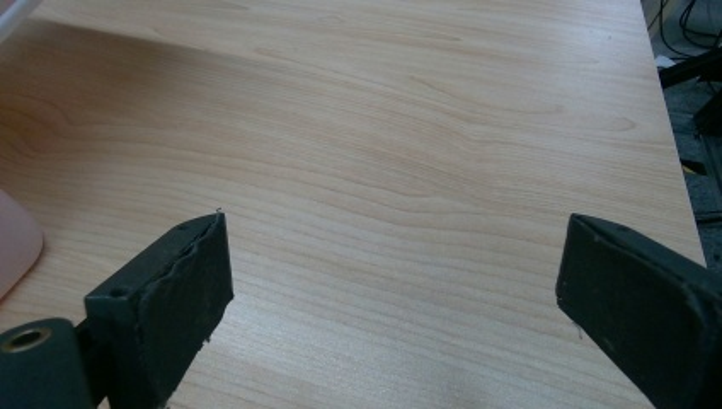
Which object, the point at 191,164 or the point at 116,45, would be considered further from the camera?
the point at 116,45

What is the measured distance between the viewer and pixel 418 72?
250 millimetres

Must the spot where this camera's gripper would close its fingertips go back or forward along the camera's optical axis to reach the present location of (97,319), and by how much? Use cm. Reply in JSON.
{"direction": "back", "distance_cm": 5.4}

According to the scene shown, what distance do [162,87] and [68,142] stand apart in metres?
0.064

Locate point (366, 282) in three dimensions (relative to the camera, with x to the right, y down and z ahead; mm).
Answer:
(3, 35, 165)

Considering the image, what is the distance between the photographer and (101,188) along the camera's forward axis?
7.67 inches

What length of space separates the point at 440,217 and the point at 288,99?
0.123m

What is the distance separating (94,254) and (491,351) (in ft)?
0.597

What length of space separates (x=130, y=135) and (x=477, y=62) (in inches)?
9.01

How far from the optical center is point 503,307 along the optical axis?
0.519 feet

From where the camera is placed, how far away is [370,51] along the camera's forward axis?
0.264 metres

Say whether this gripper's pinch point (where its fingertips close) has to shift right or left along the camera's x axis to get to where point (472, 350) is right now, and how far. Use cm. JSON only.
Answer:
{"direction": "right", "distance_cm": 3.6}

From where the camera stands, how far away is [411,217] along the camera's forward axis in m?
0.184

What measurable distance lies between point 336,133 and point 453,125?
7.0 centimetres

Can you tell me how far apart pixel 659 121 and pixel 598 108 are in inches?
1.39

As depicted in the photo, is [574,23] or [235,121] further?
[574,23]

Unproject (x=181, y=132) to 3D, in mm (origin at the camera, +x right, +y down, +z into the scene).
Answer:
(-106, -43, 219)

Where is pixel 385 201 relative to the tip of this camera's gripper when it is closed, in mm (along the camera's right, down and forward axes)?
(4, -8, 77)

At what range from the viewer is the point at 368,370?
144 millimetres

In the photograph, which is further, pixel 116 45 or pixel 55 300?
pixel 116 45

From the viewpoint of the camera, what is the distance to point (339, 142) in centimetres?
21.4

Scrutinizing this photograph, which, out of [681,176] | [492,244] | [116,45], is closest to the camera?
[492,244]

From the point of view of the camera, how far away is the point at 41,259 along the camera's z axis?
170 millimetres

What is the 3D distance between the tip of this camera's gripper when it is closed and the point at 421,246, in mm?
67

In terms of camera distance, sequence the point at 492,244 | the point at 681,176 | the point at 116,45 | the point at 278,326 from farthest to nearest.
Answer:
the point at 116,45
the point at 681,176
the point at 492,244
the point at 278,326

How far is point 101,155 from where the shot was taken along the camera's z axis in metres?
0.208

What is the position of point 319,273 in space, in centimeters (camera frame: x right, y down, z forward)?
(-1.9, 3.1, 16.7)
